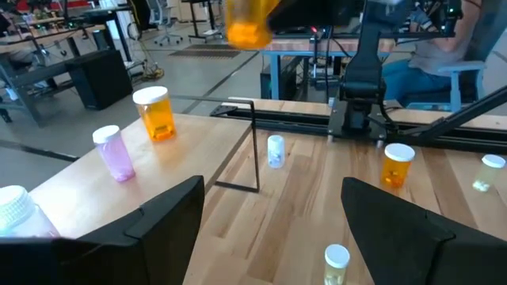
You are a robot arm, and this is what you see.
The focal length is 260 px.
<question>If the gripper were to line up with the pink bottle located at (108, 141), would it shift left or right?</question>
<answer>left</answer>
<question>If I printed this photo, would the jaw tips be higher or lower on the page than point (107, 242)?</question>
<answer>higher</answer>
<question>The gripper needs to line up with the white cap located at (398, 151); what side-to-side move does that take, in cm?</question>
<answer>23.4 centimeters to the right</answer>
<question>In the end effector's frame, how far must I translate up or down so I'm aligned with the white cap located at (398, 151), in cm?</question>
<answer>10.5 centimeters down</answer>
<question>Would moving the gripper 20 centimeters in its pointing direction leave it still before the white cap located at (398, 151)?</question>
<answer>yep</answer>
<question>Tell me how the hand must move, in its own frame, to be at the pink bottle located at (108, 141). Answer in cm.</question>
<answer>16.6 centimeters to the left, 3.3 centimeters down and 15.7 centimeters forward</answer>
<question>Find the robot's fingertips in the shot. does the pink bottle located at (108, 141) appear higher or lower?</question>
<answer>higher</answer>
